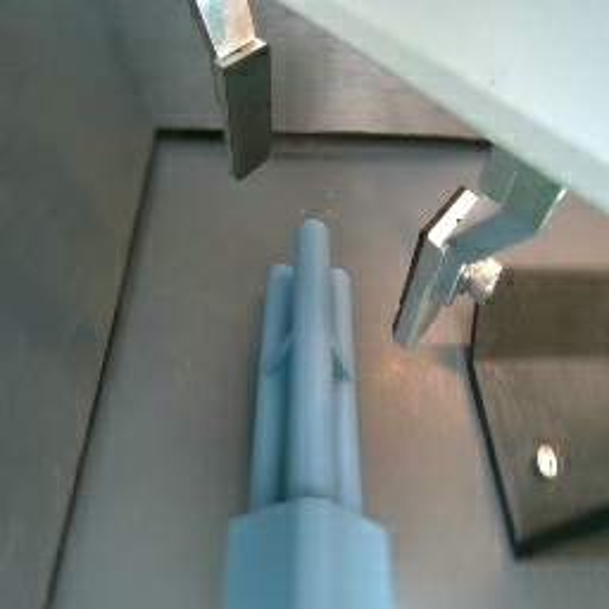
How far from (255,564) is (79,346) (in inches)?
4.94

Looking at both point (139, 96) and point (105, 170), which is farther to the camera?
point (139, 96)

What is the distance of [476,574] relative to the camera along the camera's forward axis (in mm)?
171

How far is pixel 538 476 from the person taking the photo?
0.606ft

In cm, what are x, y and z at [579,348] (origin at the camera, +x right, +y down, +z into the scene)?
(16.4, 1.8, 21.4)

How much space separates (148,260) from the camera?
0.237m

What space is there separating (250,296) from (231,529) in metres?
0.111

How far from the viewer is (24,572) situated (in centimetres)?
14.7

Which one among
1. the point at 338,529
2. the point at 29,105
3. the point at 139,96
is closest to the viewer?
the point at 338,529

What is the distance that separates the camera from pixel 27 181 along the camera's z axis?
18.9 centimetres

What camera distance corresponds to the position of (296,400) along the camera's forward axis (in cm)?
15.2

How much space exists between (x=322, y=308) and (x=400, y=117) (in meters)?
0.174

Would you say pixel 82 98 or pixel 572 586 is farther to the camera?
pixel 82 98

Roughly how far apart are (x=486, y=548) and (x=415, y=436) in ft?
0.162

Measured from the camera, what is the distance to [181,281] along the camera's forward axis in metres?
0.231

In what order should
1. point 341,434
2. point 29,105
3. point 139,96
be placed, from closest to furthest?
point 341,434
point 29,105
point 139,96

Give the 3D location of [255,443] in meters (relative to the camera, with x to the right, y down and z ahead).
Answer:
(-0.019, 0.048, 0.172)

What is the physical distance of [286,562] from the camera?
11.9 cm

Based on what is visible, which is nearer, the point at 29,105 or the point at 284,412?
the point at 284,412

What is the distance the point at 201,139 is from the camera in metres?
0.289

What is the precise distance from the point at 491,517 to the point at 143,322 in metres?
0.202

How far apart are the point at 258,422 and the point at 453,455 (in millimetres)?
103

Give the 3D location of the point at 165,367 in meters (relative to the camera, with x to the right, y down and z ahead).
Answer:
(-0.073, 0.025, 0.206)
